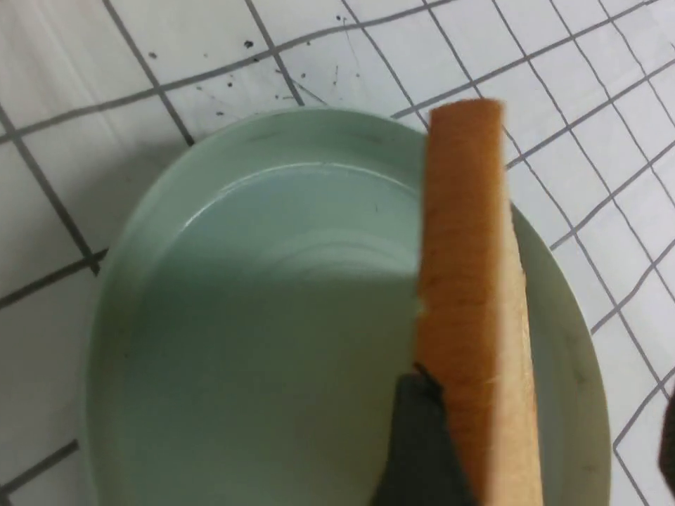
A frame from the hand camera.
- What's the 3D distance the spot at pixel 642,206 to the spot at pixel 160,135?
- ~10.6 in
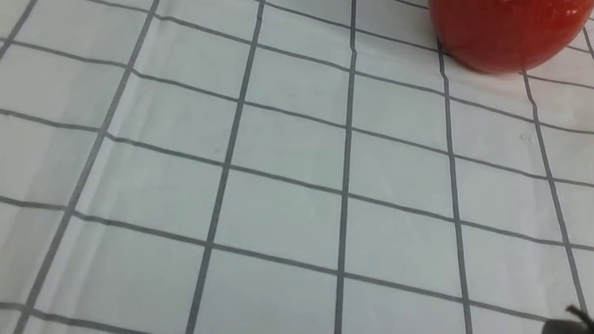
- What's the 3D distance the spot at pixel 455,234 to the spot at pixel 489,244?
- ~0.5 in
